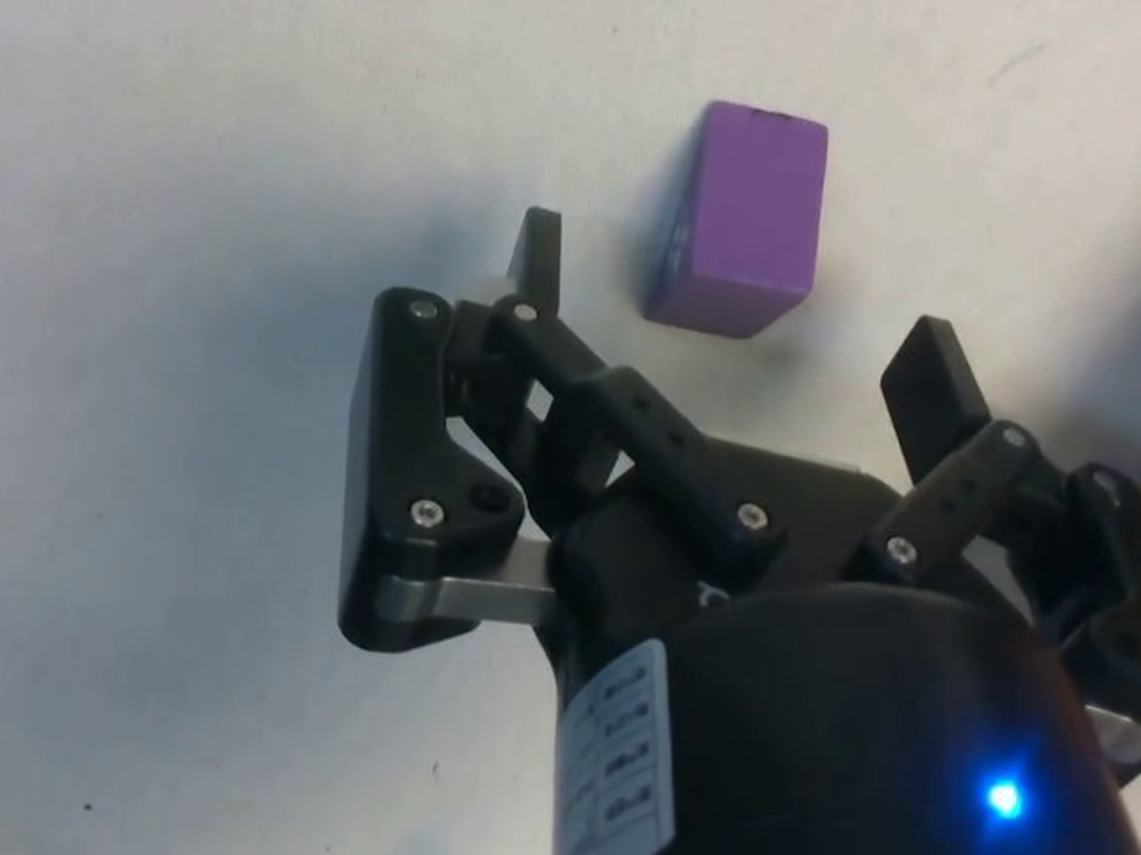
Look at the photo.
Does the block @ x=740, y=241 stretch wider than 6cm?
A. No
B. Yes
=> A.
